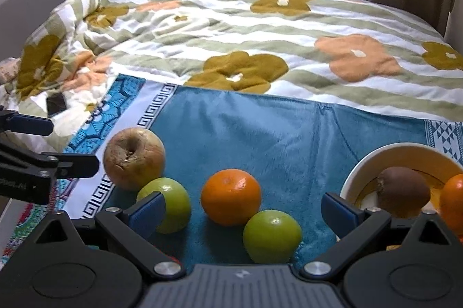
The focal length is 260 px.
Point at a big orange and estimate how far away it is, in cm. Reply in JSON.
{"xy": [231, 195], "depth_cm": 22.9}
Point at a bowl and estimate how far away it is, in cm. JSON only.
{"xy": [433, 163], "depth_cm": 24.3}
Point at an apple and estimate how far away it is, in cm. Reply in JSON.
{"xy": [134, 156], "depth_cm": 25.2}
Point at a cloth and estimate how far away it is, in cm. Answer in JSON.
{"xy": [301, 148], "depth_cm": 30.7}
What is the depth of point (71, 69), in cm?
82.9
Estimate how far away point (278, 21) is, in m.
0.926
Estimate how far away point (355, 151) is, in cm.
29.7
